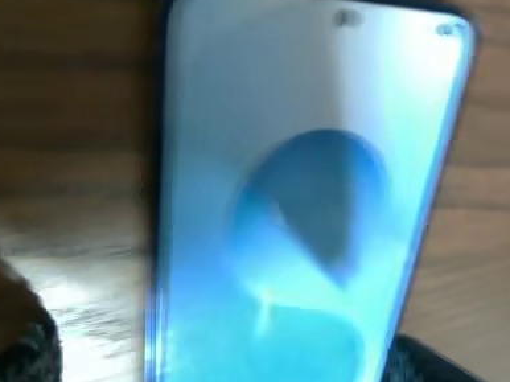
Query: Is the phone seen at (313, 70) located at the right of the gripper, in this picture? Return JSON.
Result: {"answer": true}
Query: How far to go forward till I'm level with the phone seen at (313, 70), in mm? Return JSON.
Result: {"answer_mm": 18}
